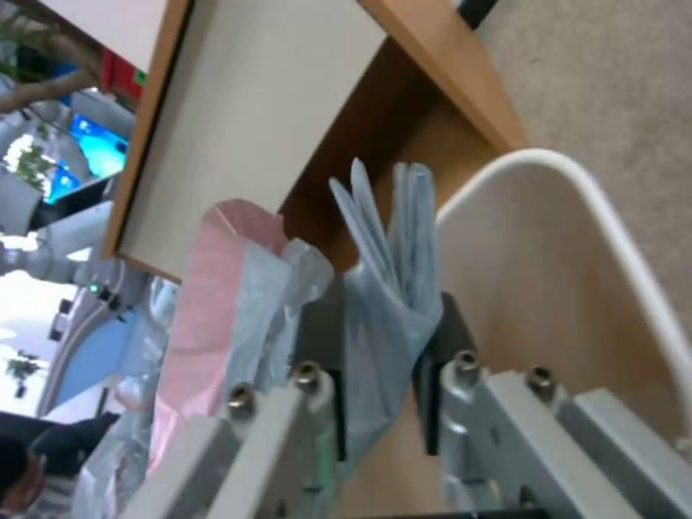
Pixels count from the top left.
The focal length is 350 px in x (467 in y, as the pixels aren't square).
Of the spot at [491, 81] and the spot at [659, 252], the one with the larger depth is the spot at [491, 81].
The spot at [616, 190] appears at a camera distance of 40.4cm.
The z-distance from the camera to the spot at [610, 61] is 45.0cm.
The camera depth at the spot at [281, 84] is 36.9cm.
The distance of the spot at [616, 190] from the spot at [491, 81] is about 21.5cm.
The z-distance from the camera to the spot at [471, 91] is 40.6cm.
